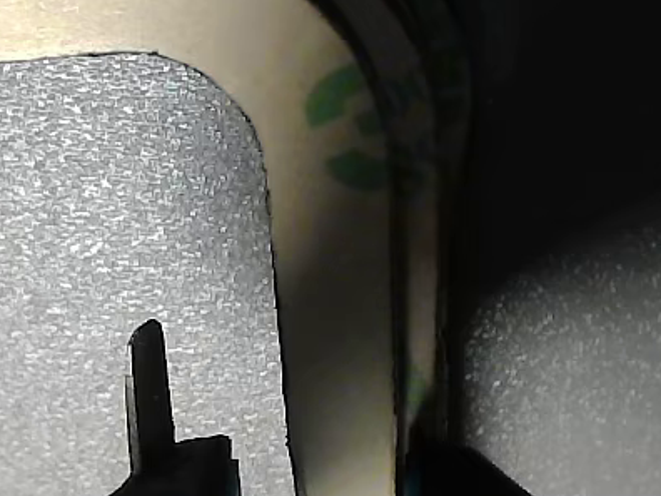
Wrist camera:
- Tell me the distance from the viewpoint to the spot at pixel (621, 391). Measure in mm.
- 150 mm
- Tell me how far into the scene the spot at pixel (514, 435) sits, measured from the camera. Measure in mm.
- 154 mm
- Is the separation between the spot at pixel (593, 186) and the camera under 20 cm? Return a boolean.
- True
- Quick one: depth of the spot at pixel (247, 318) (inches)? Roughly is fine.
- 6 in
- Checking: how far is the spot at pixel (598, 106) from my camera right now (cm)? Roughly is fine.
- 13 cm
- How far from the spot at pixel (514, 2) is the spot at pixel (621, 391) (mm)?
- 58 mm
